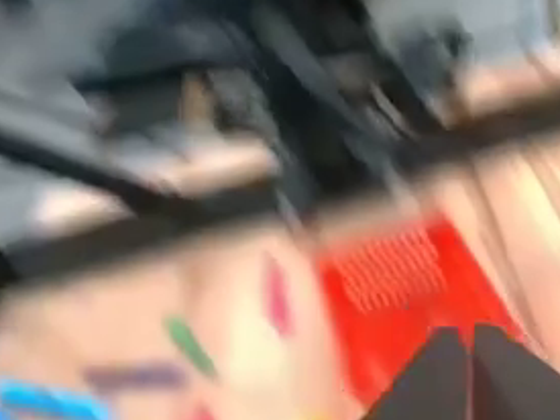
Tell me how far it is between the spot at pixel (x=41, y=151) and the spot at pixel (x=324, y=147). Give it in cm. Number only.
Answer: 25.3
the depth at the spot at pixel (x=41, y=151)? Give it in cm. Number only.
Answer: 63.8
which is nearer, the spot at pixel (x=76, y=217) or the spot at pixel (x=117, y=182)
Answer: spot at pixel (x=117, y=182)
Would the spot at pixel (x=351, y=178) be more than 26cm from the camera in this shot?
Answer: Yes
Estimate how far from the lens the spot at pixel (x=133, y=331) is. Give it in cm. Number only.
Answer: 61.7
